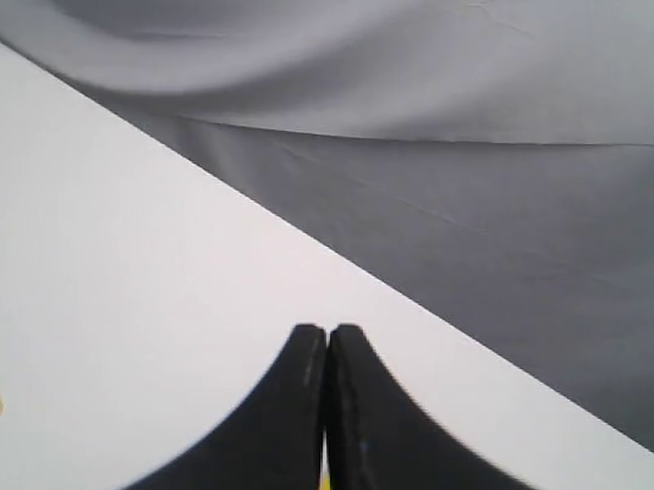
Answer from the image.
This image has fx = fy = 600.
What is the distance between the camera and the point at 525,147 (centimeters)? No need to be exact. Digits only. 111
Does the point at 441,288 or the point at 588,451 sit farther from the camera? point at 441,288
Find the depth of the point at 251,58. In centimeters, please. No need to be exact. Digits only. 131
